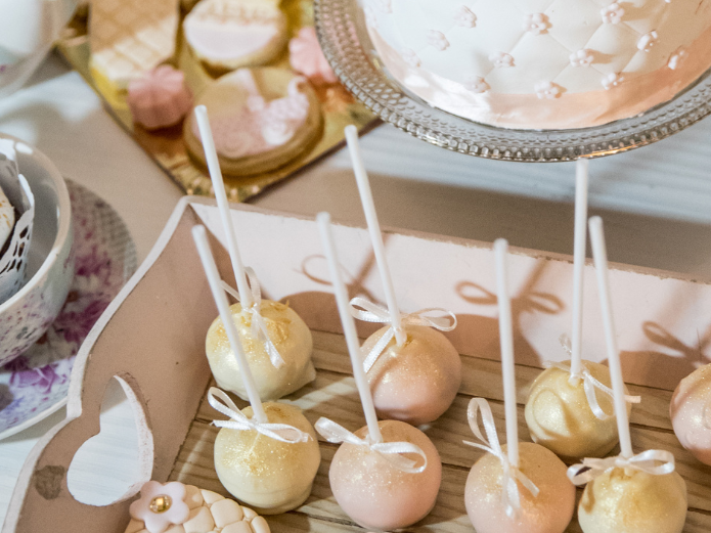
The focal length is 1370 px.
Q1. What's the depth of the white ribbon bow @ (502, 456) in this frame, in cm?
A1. The white ribbon bow @ (502, 456) sits about 51.0 centimeters away.

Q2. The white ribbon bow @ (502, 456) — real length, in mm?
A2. Best guess, 46 millimeters.

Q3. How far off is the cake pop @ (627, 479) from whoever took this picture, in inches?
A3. Its depth is about 19.8 inches.

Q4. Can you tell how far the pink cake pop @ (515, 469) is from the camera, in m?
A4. Roughly 0.507 meters from the viewpoint.

